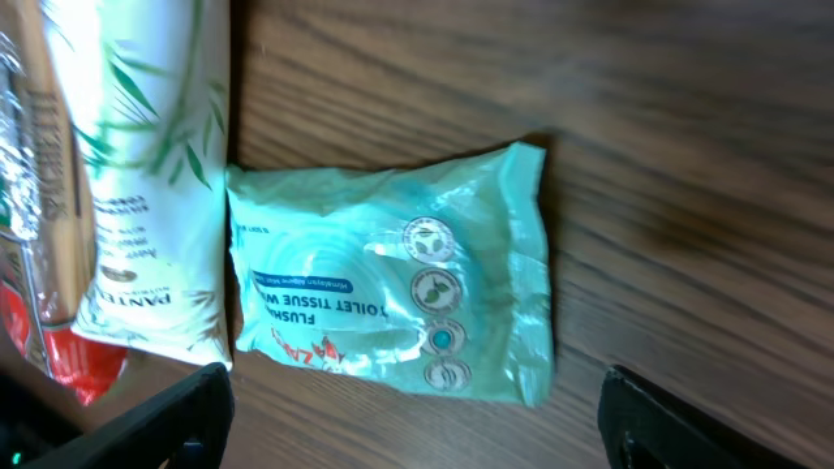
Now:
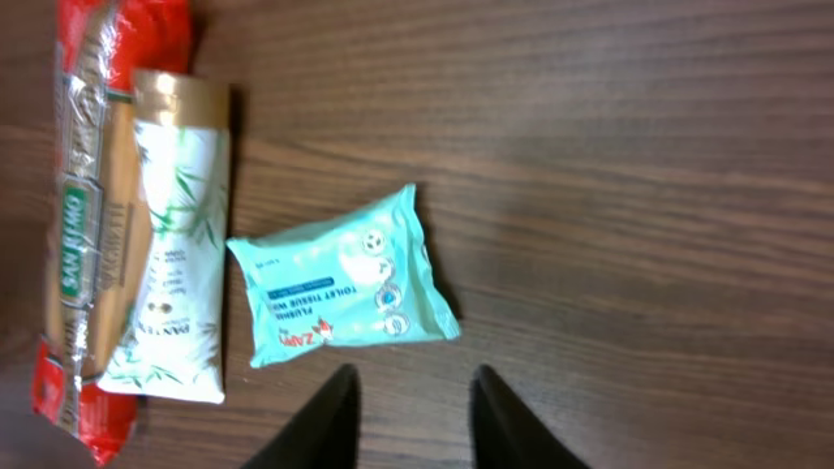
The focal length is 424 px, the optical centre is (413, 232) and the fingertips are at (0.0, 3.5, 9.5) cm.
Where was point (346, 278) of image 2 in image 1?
[372, 291]
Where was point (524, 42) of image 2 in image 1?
out of view
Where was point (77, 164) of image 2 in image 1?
out of view
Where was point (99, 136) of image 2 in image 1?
out of view
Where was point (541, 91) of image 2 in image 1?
out of view
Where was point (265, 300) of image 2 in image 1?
[252, 279]
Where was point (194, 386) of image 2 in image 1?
[191, 353]
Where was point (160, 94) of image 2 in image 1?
out of view
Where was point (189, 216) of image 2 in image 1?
[146, 140]
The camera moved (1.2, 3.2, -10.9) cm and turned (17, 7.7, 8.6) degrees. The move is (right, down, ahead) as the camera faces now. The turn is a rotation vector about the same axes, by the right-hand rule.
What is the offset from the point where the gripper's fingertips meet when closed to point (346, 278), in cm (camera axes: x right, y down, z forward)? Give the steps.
Same point in image 1: (372, 291)
Lens distortion: small
Without the rotation = (372, 291) rotated by (-17, -7.7, -8.6) degrees = (327, 443)
Shift in y = 443 - 278 = 165 px
Pixels from centre = 443 - 232 = 211 px
Depth = (focal length · move down - pixels from centre · move ahead) / shift = (424 · 3.2 - 211 · (-10.9)) / 165 = (1356.8 - (-2299.9)) / 165 = 3656.7 / 165 = 22.2 cm
Right of the camera = (x - centre x) · depth / focal length = (346 - 413) · 22.2 / 424 = -3.5 cm
Down from the camera = (y - centre y) · depth / focal length = (278 - 232) · 22.2 / 424 = 2.4 cm
From the fingertips = (right, down, depth) - fingertips = (-3.5, 2.4, 22.2) - (0.0, 3.5, 9.5) = (-3.5, -1.1, 12.7) cm
Between the fingers? no
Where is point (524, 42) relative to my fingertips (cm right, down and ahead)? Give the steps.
Same point in image 1: out of view, so can't triangulate
Depth ≈ 20.6 cm
Right of the camera = (x - centre x) · depth / focal length = (524 - 413) · 20.6 / 424 = 5.4 cm
Down from the camera = (y - centre y) · depth / focal length = (42 - 232) · 20.6 / 424 = -9.2 cm
From the fingertips = (right, down, depth) - fingertips = (5.4, -9.2, 20.6) - (0.0, 3.5, 9.5) = (5.4, -12.7, 11.1) cm
Between the fingers? no
